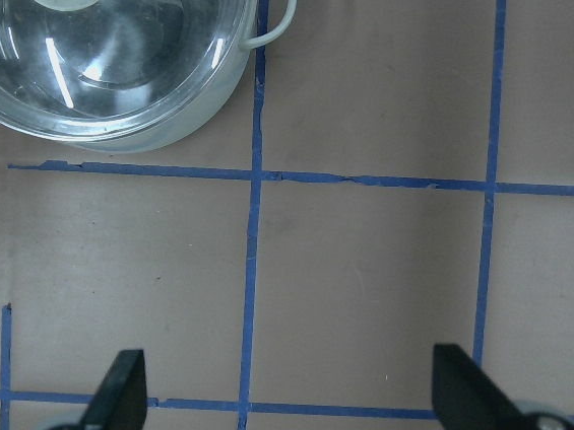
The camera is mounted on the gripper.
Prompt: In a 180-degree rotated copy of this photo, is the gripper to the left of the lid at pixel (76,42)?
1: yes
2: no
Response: 1

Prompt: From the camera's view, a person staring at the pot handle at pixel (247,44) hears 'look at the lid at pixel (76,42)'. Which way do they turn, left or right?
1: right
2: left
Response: 2

